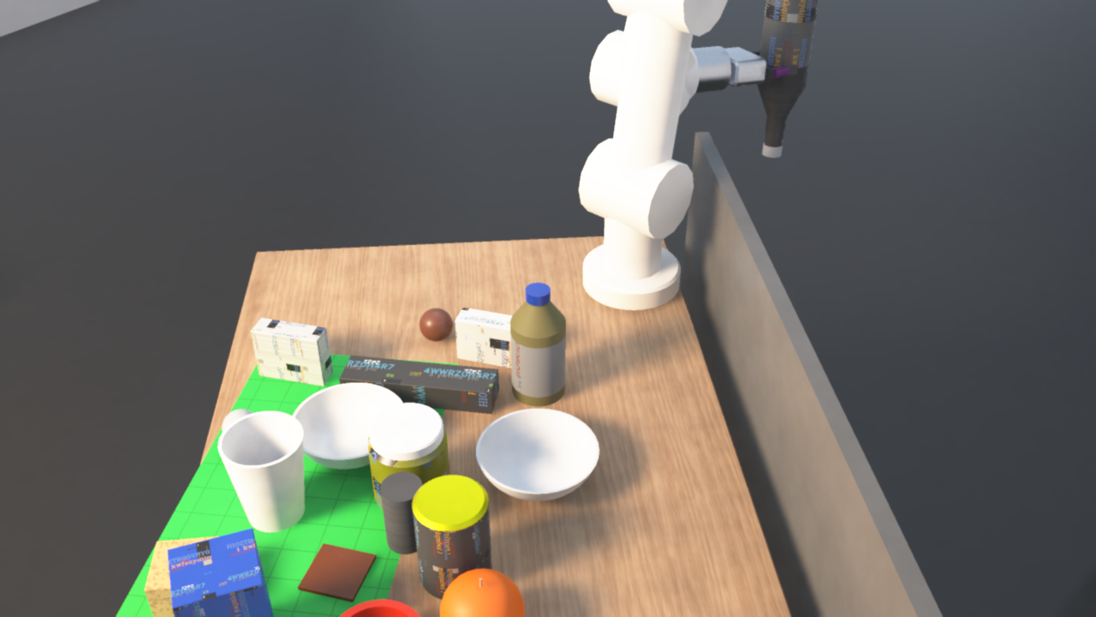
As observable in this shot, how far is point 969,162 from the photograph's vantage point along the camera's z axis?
11.239 feet

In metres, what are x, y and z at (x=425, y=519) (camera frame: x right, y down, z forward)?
(-0.117, 0.200, 0.978)

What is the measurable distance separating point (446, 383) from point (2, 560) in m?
1.30

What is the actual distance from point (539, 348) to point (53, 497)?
145.8cm

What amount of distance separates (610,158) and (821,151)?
7.548ft

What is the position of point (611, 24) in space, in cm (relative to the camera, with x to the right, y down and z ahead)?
(27.6, -123.0, 446.9)

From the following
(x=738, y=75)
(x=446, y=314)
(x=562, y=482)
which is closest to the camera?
(x=562, y=482)

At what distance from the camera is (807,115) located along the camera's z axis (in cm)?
372.3

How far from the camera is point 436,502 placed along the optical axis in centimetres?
99.5

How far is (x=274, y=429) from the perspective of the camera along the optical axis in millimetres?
1114

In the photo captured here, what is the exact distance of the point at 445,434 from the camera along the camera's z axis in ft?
3.66

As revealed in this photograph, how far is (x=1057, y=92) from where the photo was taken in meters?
3.88

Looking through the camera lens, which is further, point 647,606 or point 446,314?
point 446,314

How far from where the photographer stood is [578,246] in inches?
62.21

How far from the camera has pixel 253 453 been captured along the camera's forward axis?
3.672 ft

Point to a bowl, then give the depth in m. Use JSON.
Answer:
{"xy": [342, 422], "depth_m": 1.242}

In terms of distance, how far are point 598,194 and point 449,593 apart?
2.010 ft

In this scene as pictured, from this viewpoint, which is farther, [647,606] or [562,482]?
[562,482]

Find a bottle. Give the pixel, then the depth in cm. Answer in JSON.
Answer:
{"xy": [779, 52], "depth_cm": 155.4}
